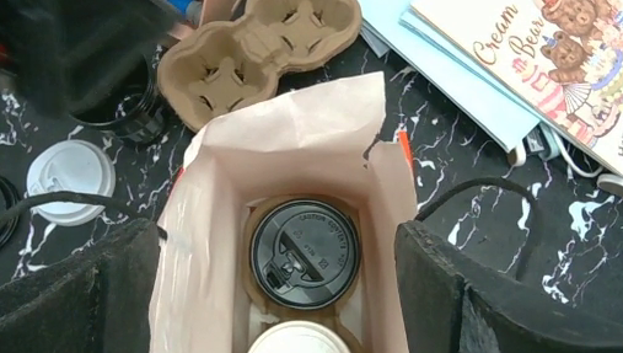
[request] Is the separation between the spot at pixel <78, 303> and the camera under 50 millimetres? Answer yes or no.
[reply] no
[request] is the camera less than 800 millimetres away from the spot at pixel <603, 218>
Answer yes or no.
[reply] yes
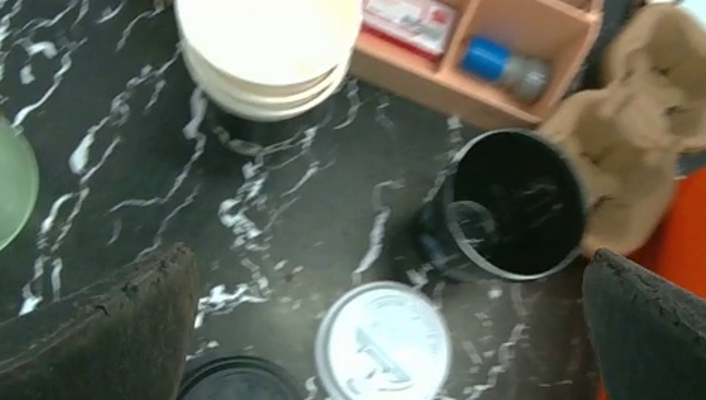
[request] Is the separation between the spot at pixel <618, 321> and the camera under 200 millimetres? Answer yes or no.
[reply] yes
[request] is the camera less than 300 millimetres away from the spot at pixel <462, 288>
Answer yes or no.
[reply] no
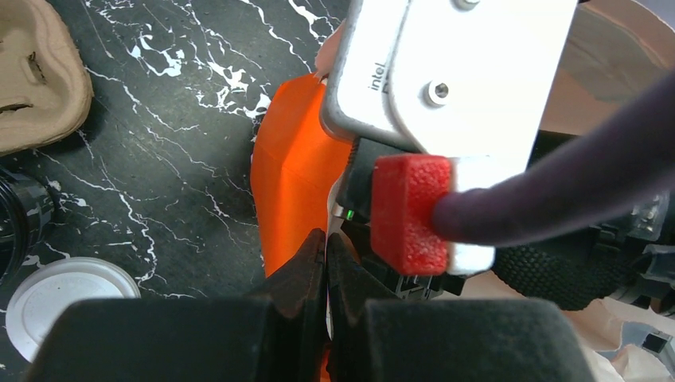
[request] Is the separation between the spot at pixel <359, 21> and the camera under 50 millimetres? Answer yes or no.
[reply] no
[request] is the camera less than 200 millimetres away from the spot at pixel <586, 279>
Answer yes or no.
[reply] yes
